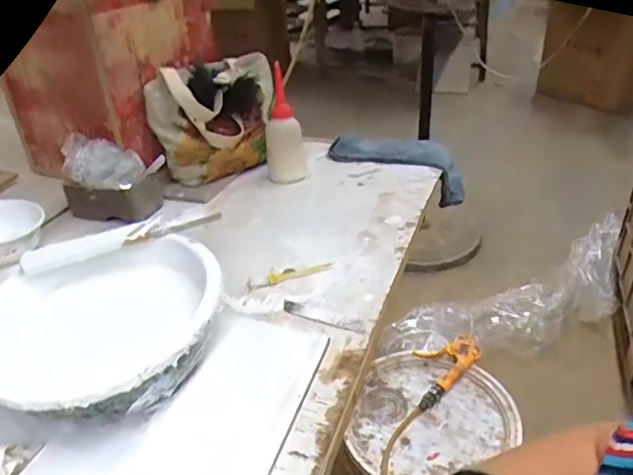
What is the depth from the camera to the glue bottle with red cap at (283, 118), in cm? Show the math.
Edge pixels: (275, 61), (296, 181)
Physical size parallel to the image plane ≈ 19.0 cm
Apparent size = √((296 - 275)² + (181 - 61)²) = 122 px
Focal length ≈ 530 px
Distance = focal length · physical size / apparent size = 530 · 19.0 / 122 = 82.5 cm
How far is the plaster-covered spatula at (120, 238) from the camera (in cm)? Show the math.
Edge pixels: (20, 269), (219, 212)
Physical size parallel to the image plane ≈ 21.6 cm
Apparent size = √((219 - 20)² + (269 - 212)²) = 207 px
Distance = focal length · physical size / apparent size = 530 · 21.6 / 207 = 55.3 cm
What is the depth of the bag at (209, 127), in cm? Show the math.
Edge pixels: (205, 63), (205, 184)
Physical size parallel to the image plane ≈ 19.7 cm
Apparent size = 184 - 63 = 121 px
Distance = focal length · physical size / apparent size = 530 · 19.7 / 121 = 86.3 cm
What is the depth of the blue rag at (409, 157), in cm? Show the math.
Edge pixels: (333, 141), (464, 198)
Physical size parallel to the image plane ≈ 24.9 cm
Apparent size = √((464 - 333)² + (198 - 141)²) = 143 px
Distance = focal length · physical size / apparent size = 530 · 24.9 / 143 = 92.3 cm
